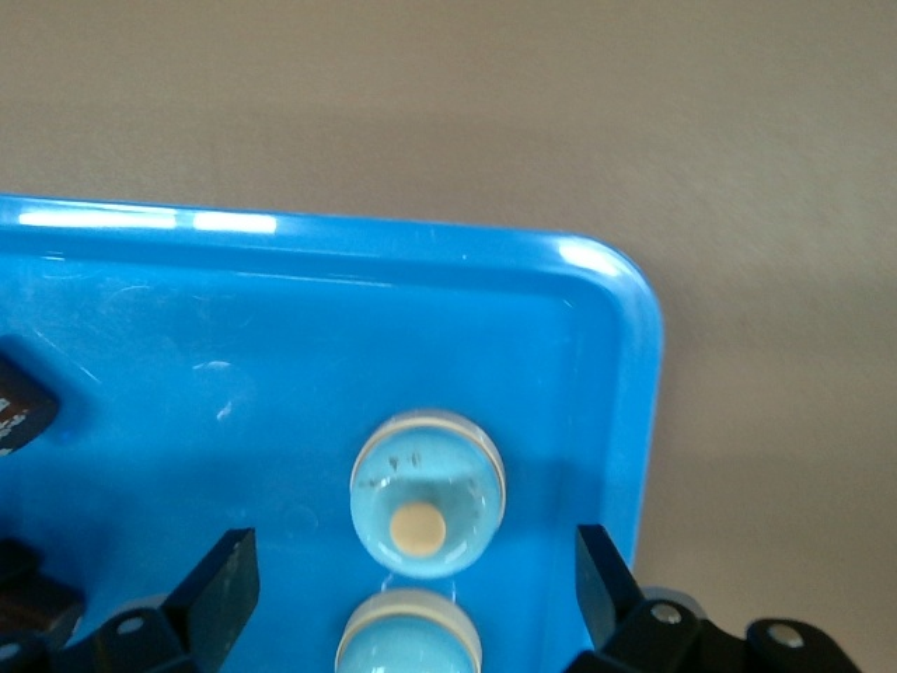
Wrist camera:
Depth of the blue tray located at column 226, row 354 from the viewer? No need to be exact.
229 mm
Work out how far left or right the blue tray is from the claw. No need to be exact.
left 84 mm
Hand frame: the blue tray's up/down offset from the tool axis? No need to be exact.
up 45 mm
